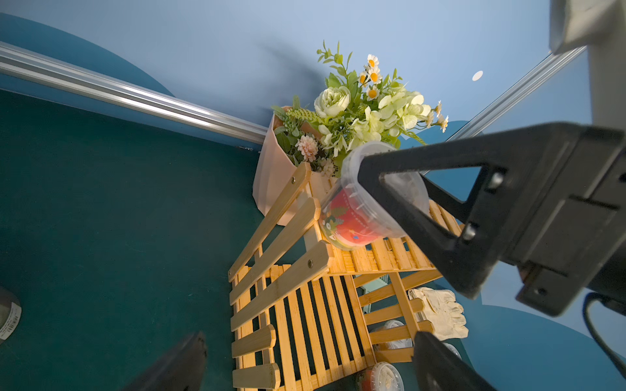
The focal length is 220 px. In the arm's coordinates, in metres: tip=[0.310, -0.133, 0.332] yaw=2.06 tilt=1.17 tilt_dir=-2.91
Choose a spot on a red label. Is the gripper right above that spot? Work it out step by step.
Red label: pixel (352, 220)
Going straight down, the gripper lands at: (199, 370)
Error right in the picture ≈ 0.041 m
Error up in the picture ≈ 0.075 m
Picture right, in the arm's axes = (cos(yaw), sin(yaw)) = (cos(2.06), sin(2.06)) = (-0.470, 0.883)
Picture up, in the arm's axes = (-sin(yaw), cos(yaw)) = (-0.883, -0.470)
Move = error right · picture right + error up · picture up = 0.041 · (-0.470, 0.883) + 0.075 · (-0.883, -0.470) = (-0.085, 0.001) m
Target = tip + move = (0.310, -0.133) + (-0.085, 0.001) = (0.225, -0.132) m
Length of the move = √((-0.085)² + 0.001²) = 0.085 m
Lined up (within 0.02 m)? 0.085 ≥ 0.02, so no
